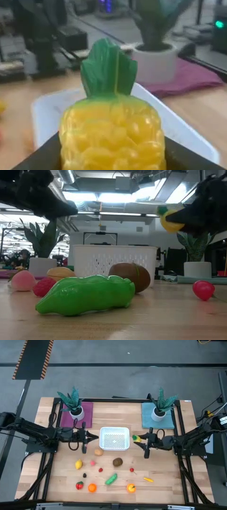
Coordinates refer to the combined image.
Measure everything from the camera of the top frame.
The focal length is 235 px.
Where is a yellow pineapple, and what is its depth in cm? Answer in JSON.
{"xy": [113, 168], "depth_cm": 8.0}
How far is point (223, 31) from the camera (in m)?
3.16
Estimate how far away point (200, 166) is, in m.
0.07
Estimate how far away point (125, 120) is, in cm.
8.8
